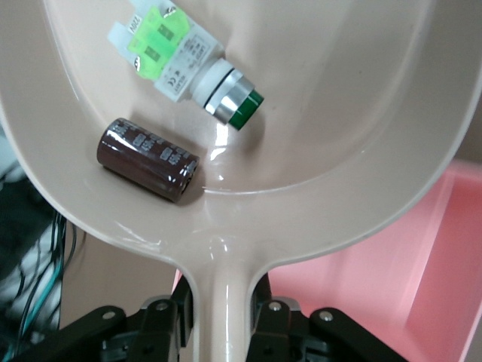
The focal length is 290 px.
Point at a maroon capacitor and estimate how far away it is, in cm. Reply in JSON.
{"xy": [147, 159], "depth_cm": 16.9}
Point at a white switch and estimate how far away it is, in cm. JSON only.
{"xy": [188, 64], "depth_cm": 16.5}
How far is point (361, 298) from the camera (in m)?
0.411
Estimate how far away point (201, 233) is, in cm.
16.5
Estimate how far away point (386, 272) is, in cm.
40.2
